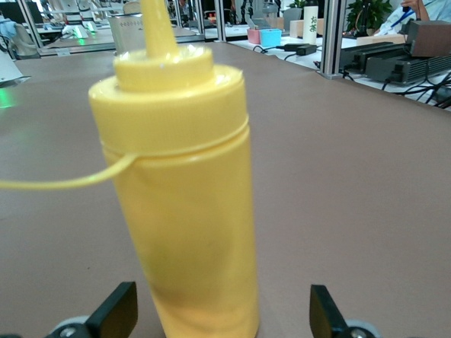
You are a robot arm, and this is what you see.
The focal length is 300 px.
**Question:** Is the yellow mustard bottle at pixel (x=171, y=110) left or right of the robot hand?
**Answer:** Left, judging by the image.

